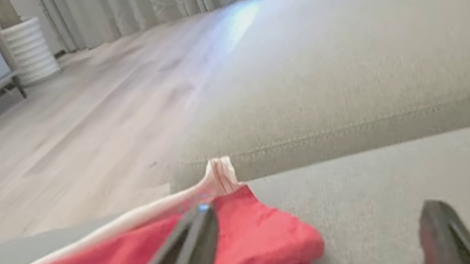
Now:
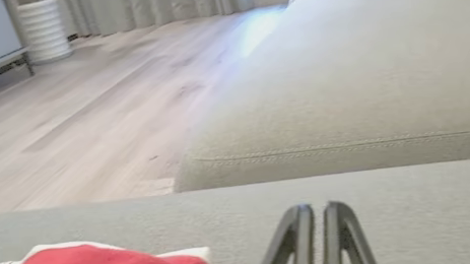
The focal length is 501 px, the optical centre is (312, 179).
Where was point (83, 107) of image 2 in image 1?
[78, 123]
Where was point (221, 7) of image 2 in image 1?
[203, 4]
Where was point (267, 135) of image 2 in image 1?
[253, 131]
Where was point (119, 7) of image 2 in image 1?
[101, 18]
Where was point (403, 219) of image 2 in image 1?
[385, 201]
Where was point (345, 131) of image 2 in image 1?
[329, 118]
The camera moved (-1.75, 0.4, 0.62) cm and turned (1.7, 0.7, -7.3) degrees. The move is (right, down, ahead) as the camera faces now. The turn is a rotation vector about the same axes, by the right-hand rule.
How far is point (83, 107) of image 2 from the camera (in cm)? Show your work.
In image 1: (78, 123)
Lens distortion: small
Corrected for the turn = (78, 123) rotated by (-1.7, -0.7, 7.3) degrees = (80, 108)
Disparity in x = 80 - 83 = -3 px, too small to triangulate
Estimated depth ≈ 208.0 cm
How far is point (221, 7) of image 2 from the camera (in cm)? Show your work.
In image 1: (203, 4)
Lens distortion: small
Corrected for the turn = (203, 4) rotated by (-1.7, -0.7, 7.3) degrees = (220, 7)
Disparity in x = 220 - 221 = -1 px, too small to triangulate
Estimated depth ≈ 362.0 cm
